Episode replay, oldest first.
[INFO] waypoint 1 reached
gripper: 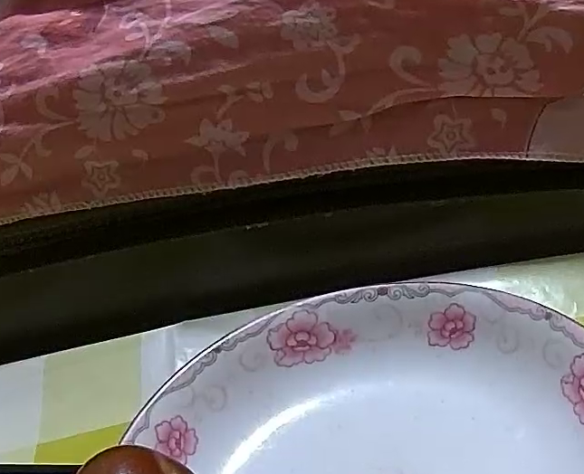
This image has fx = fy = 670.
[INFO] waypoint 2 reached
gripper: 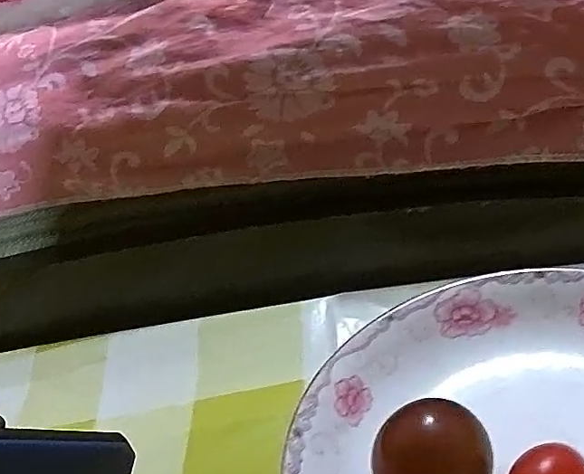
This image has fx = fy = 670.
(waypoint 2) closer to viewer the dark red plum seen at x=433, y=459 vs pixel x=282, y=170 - The dark red plum seen at x=433, y=459
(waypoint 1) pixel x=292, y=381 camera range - 257mm
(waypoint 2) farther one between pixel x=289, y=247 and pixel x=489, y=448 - Pixel x=289, y=247
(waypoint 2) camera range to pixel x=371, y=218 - 330mm
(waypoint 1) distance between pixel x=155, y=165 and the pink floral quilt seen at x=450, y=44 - 141mm
